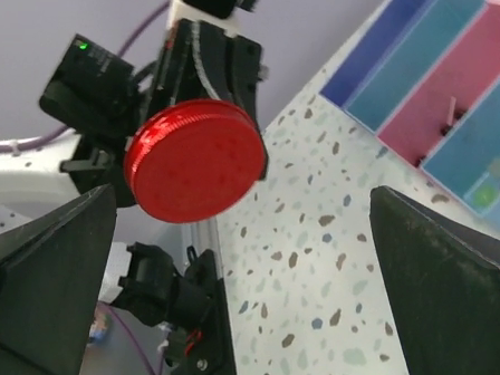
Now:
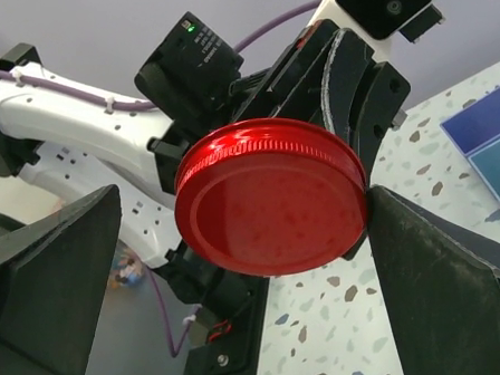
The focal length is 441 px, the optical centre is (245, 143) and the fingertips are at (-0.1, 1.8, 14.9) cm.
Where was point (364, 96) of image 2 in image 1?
[231, 66]
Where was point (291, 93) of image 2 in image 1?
[178, 84]
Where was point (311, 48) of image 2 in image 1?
[179, 45]
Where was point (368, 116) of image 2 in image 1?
[240, 79]
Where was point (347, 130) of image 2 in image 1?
[229, 94]
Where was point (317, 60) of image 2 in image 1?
[187, 53]
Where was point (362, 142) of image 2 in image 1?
[243, 99]
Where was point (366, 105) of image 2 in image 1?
[235, 72]
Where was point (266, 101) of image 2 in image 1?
[161, 96]
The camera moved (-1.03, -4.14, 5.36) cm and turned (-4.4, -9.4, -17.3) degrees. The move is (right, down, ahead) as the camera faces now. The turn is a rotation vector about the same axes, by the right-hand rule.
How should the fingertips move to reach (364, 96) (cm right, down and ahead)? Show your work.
Same point in image 1: (231, 66)
Lens distortion: small
Without the rotation = (231, 66) rotated by (4.4, 9.4, 17.3) degrees = (333, 40)
Shift in y = 40 - 96 = -56 px
Pixels from centre = 40 - 143 = -103 px
Depth = (focal length * move down - pixels from centre * move ahead) / shift = (441 * (-4.14) - (-103) * 5.36) / (-56) = (-1825.74 - (-552.08)) / (-56) = -1273.66 / (-56) = 22.7 cm
Right of the camera = (x - centre x) * depth / focal length = (364 - 245) * 22.7 / 441 = 6.1 cm
Down from the camera = (y - centre y) * depth / focal length = (96 - 143) * 22.7 / 441 = -2.4 cm
Offset = (right, down, depth) - fingertips = (6.1, -2.4, 22.7) - (-0.1, 1.8, 14.9) = (6.2, -4.2, 7.8) cm
Would closing now pinch that exact spot? no
